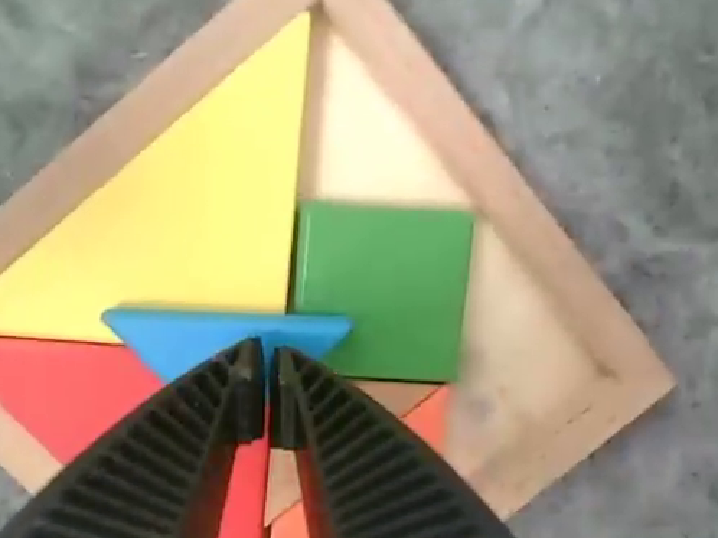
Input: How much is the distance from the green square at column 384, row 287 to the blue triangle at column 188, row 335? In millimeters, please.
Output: 42 millimeters
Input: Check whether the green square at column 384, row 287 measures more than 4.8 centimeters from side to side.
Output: Nope
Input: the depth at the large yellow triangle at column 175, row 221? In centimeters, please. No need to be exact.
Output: 14 centimeters
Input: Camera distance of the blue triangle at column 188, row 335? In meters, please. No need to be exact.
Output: 0.14 meters
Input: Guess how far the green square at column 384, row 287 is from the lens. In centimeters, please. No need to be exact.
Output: 14 centimeters
